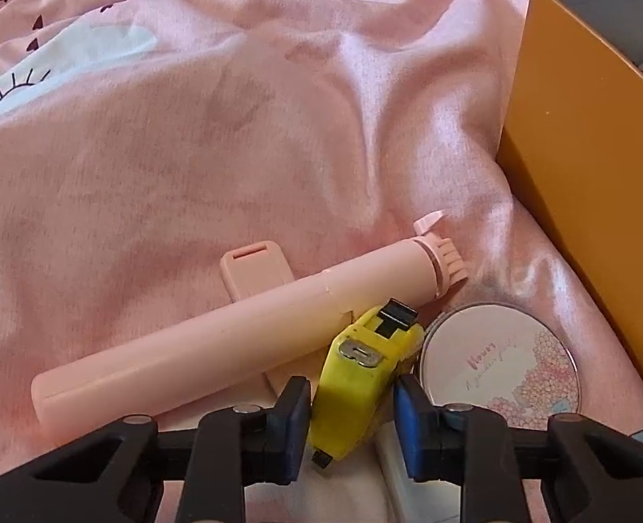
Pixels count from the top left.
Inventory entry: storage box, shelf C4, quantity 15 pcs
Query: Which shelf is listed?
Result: Shelf C4
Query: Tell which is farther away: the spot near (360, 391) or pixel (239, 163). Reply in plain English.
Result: I think pixel (239, 163).
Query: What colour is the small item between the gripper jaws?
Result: The small item between the jaws is yellow.
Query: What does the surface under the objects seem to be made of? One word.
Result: Fabric
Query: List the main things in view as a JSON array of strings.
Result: ["long pink tube-shaped item", "small yellow tool", "round item with a floral design", "orange-brown box", "pink cloth", "black gripper jaws"]
